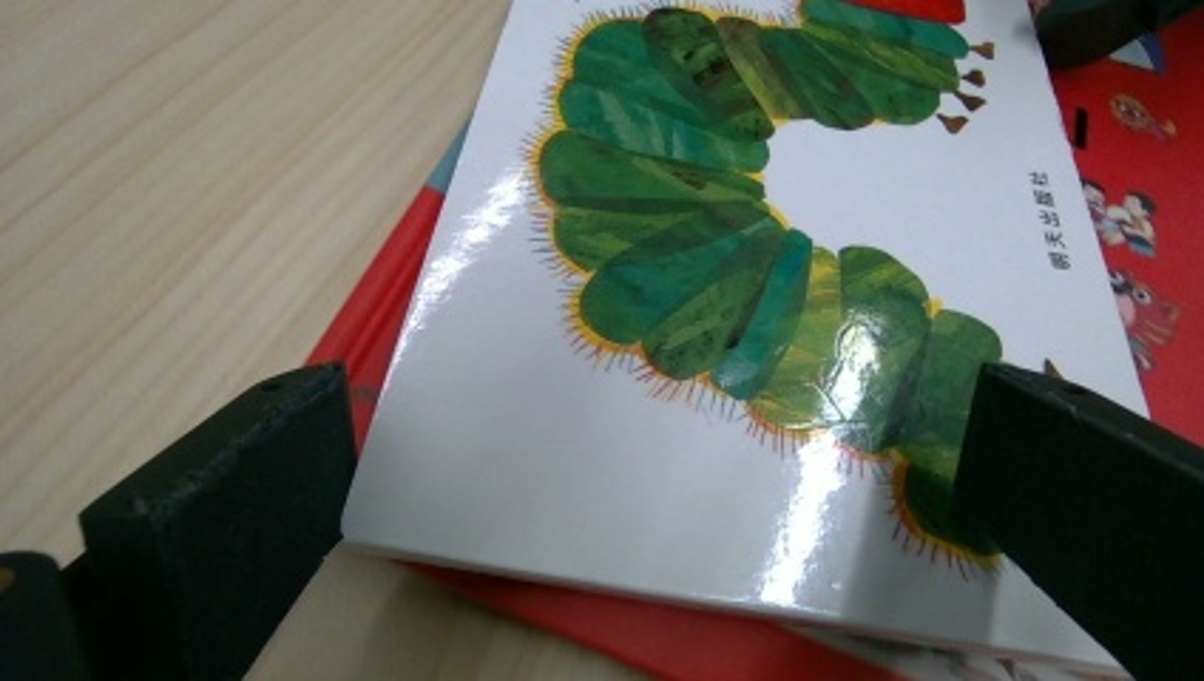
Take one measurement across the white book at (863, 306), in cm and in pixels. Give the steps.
True span ~ 11.8 cm
Edge pixels: (432, 245), (1126, 344)
Span in pixels = sqrt((1126 - 432)**2 + (344 - 245)**2) = 701 px
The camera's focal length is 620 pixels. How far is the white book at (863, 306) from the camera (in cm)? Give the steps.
Distance = focal length * true span / span in pixels = 620 * 11.8 / 701 = 10.4 cm
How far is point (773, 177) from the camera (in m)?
0.114
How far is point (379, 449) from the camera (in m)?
0.086
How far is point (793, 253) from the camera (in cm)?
10.5
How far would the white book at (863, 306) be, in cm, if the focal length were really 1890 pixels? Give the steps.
Distance = focal length * true span / span in pixels = 1890 * 11.8 / 701 = 31.8 cm
